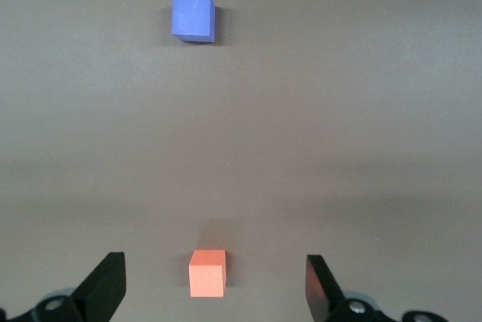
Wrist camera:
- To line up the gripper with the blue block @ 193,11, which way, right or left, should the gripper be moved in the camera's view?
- Left
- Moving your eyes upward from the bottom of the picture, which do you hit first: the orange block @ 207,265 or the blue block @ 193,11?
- The orange block
